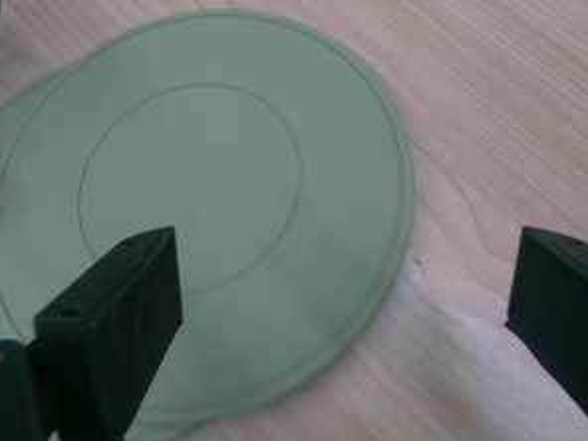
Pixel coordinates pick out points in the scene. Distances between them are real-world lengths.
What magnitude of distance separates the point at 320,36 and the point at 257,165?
0.208 ft

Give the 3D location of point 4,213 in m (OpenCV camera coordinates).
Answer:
(-0.109, -0.003, 0.166)

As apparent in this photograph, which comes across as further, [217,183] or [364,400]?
[217,183]

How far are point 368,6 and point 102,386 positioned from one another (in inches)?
7.28

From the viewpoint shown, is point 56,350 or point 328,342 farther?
point 328,342

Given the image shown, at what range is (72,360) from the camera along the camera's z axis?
63 mm

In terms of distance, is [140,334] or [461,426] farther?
[461,426]

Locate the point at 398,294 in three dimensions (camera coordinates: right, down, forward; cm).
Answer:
(3.6, 2.6, 14.9)

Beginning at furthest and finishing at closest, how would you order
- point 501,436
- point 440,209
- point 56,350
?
point 440,209 > point 501,436 > point 56,350

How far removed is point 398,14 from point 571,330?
15.6 centimetres

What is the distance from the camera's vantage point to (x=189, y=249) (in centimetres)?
15.5

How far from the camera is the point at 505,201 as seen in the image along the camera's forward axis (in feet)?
0.507

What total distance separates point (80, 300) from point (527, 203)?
0.481 feet

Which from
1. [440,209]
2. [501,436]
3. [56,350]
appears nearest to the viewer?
[56,350]

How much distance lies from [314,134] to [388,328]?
0.250 ft

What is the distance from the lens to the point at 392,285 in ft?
0.485

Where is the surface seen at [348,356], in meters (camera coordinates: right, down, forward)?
(0.019, 0.046, 0.145)

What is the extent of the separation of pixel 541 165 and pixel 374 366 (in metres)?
0.096

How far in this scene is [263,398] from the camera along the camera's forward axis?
13.8 cm

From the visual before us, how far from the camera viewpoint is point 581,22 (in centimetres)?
17.4

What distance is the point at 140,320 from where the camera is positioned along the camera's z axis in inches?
3.00

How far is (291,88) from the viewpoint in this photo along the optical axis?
17.1cm

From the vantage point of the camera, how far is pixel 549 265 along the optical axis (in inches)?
3.24
